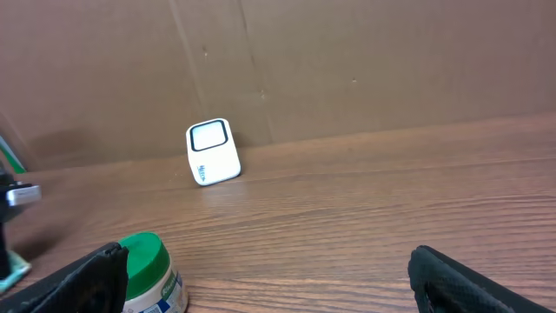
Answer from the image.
### So which is further, the spot at pixel (377,253) or the spot at pixel (121,84)?
spot at pixel (121,84)

### What's the camera's distance to the jar? In inches, please.
9.8

### Tell me the distance from the viewpoint to the spot at pixel (68,83). In inches, please.
27.6

